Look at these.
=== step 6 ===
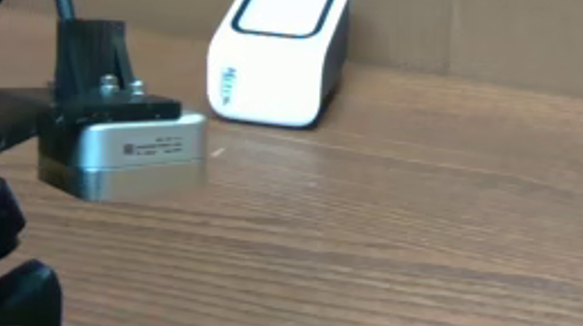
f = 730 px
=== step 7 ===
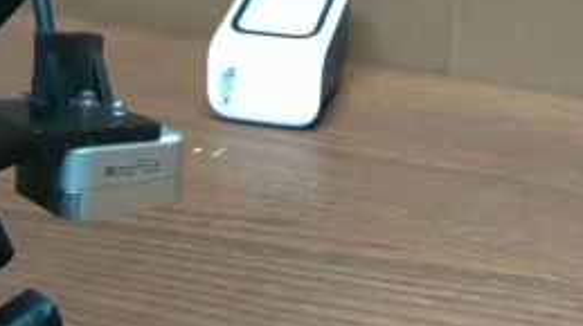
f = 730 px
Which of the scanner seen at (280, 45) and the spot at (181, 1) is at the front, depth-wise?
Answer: In the depth comparison of the scanner seen at (280, 45) and the spot at (181, 1), the closer one is the scanner seen at (280, 45).
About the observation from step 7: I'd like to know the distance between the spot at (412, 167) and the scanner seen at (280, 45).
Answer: The distance from the spot at (412, 167) to the scanner seen at (280, 45) is 13.5 centimetres.
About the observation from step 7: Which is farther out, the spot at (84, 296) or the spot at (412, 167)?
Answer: Comparing the spot at (412, 167) and the spot at (84, 296), the more distant object is the spot at (412, 167).
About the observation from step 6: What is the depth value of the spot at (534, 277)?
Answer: Relative to the camera, the spot at (534, 277) sits at a depth of 40.3 centimetres.
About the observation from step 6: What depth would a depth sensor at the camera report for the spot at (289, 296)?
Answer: The distance between the camera and the spot at (289, 296) comes out to 40.0 centimetres.
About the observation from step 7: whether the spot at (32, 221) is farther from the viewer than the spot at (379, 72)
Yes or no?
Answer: No.
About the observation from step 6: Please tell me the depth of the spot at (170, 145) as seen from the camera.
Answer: Relative to the camera, the spot at (170, 145) sits at a depth of 22.7 centimetres.
